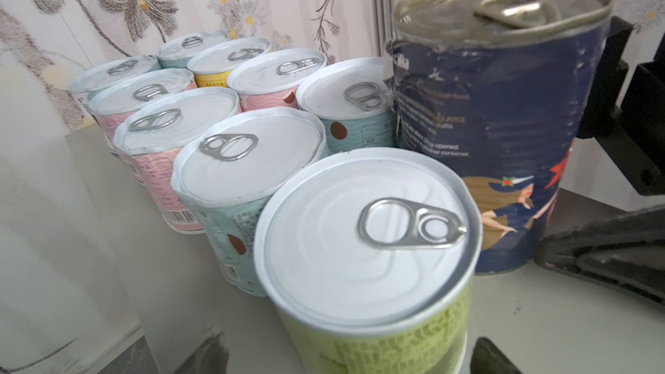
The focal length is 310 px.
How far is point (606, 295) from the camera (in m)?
0.132
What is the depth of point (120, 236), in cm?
21.0
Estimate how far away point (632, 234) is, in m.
0.102
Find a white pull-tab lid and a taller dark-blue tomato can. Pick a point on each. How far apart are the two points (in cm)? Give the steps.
White pull-tab lid: at (369, 244), depth ≈ 9.4 cm
Taller dark-blue tomato can: at (498, 44), depth ≈ 8.4 cm
Gap across the image ≈ 6.3 cm
Depth gap = 9.4 - 8.4 = 1.0 cm
Straight-line distance = √(gap across the image² + depth gap²) = √(6.3² + 1.0²) = 6.4 cm
